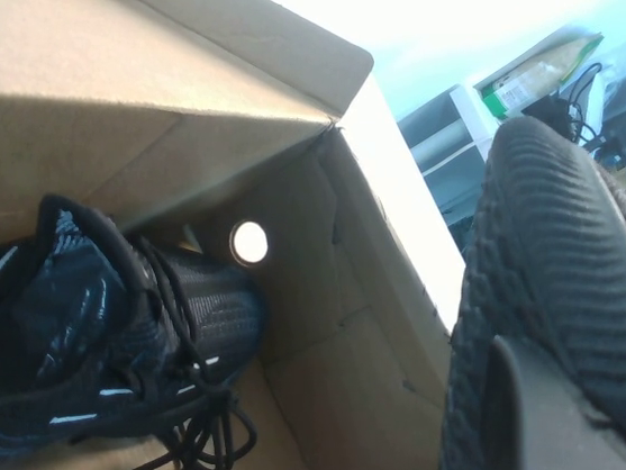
From the lens, pixel (381, 287) is about 38.2 centimetres away.
The distance from the camera to pixel (381, 348) is 38.7 centimetres.
From the lens, pixel (552, 0) is about 114.8 centimetres away.
Judging by eye, pixel (465, 102) is 127.7 centimetres from the camera.
The z-distance from the camera to pixel (611, 60) is 158.7 centimetres.
Measured from the camera, pixel (55, 308) is 25.2 centimetres away.
The camera sees pixel (355, 48) at a depth of 39.5 centimetres.
